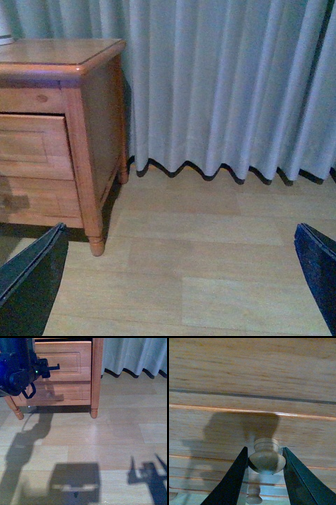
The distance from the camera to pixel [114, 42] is 28.5 in.
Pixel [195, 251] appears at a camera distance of 31.0 in.
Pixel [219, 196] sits 40.1 in from the camera.
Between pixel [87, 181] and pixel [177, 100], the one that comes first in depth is pixel [87, 181].
